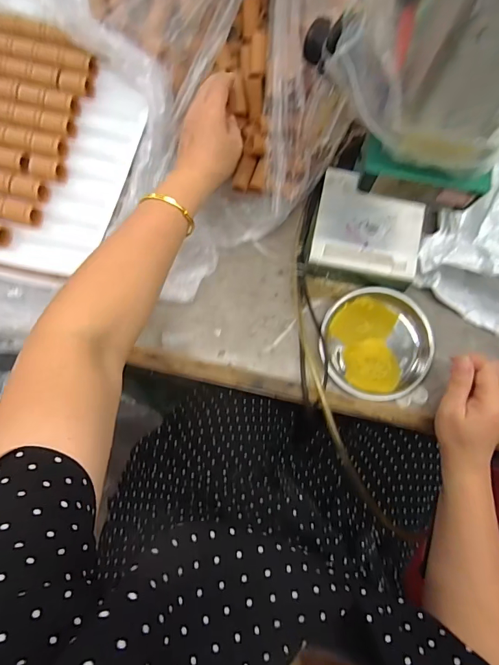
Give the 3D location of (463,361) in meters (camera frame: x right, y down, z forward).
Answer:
(0.211, 0.028, 0.392)

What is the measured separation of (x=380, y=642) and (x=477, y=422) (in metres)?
0.237

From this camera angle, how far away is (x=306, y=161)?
1.583 ft

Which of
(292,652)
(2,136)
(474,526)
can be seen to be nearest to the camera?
(292,652)

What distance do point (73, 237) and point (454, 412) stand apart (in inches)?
18.31

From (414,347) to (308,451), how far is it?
24.7cm

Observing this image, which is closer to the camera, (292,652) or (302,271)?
(292,652)

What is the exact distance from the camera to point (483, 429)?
0.387 m

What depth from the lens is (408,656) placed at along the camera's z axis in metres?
0.217

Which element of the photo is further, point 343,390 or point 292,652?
point 343,390

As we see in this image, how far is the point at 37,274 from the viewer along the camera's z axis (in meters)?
0.471

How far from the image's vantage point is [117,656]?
14.6cm

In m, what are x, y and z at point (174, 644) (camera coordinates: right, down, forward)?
(-0.035, 0.145, 0.185)

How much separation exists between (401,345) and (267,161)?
0.280 metres

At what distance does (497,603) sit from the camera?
14.67 inches

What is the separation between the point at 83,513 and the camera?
0.214m

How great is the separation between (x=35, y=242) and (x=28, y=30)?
27.7cm

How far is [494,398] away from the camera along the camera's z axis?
0.384 meters

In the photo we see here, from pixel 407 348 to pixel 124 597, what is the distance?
41.2 centimetres

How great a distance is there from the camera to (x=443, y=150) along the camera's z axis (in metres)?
0.280

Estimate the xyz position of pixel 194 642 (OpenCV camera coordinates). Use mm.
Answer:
(-27, 150, 193)

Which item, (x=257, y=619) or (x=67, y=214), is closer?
(x=257, y=619)

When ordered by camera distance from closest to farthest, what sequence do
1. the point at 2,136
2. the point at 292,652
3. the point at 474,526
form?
the point at 292,652 < the point at 474,526 < the point at 2,136
